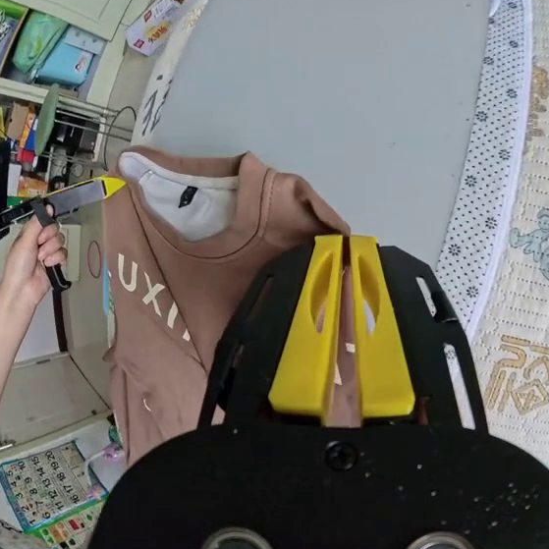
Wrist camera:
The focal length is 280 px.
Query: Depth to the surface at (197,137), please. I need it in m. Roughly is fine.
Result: 0.39 m
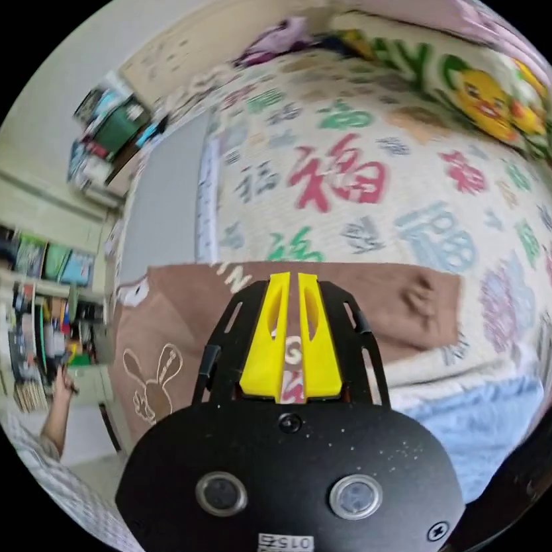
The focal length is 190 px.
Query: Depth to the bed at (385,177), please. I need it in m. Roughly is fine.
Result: 0.29 m
